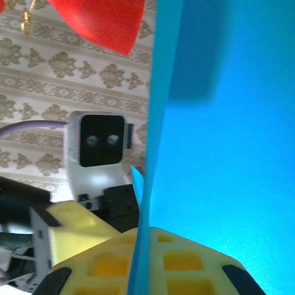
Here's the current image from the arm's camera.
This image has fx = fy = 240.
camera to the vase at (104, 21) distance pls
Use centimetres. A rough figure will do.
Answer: 30
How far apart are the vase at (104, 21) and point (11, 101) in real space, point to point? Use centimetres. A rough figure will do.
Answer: 45
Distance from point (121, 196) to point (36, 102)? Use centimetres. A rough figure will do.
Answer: 54
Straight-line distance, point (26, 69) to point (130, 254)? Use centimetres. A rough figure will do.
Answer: 67
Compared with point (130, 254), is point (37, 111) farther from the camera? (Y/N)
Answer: Y
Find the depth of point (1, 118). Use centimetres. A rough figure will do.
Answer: 62
